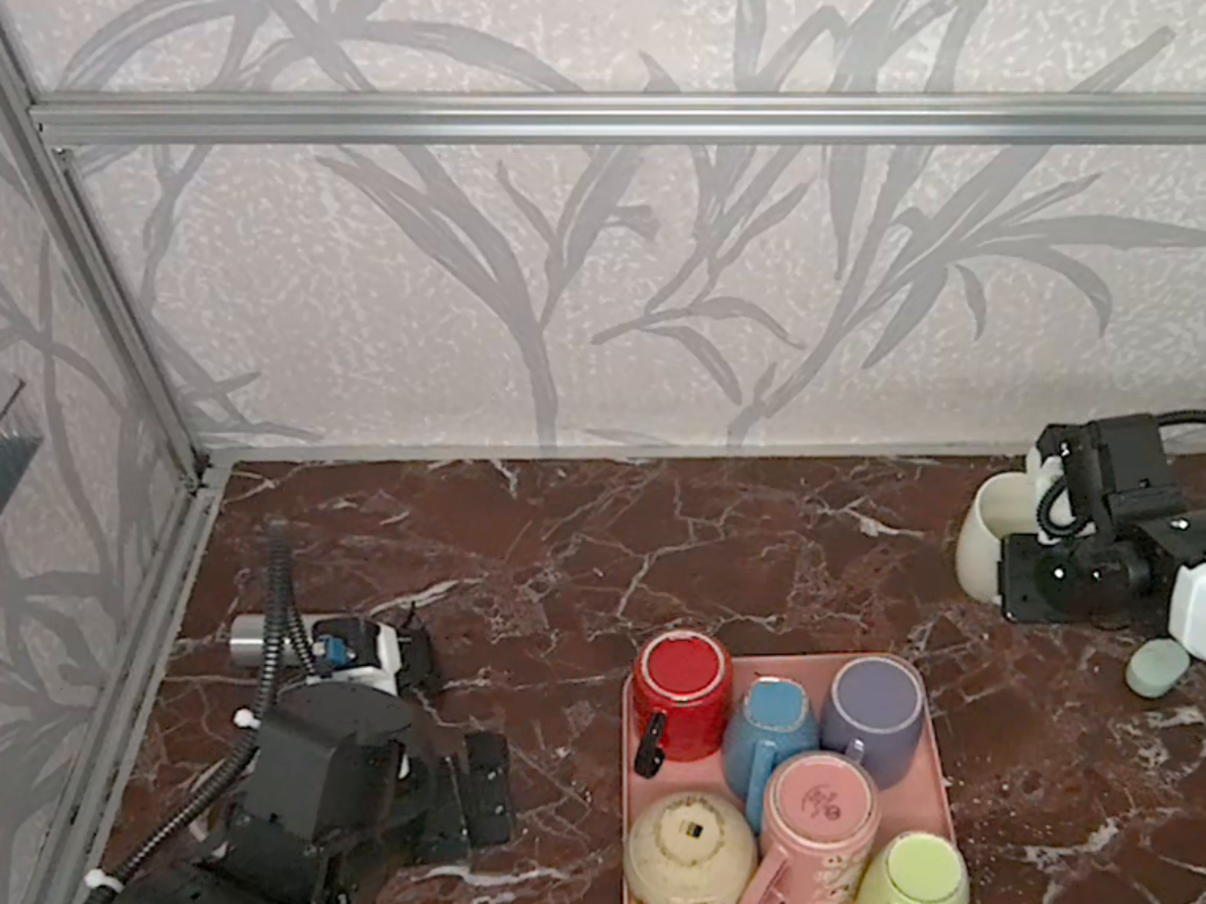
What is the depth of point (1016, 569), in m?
0.848
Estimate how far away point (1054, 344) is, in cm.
118.6
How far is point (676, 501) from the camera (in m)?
1.203
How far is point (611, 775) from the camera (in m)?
0.992
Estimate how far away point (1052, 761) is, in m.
1.008
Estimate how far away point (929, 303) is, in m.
1.151
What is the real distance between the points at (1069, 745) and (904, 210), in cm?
50.7
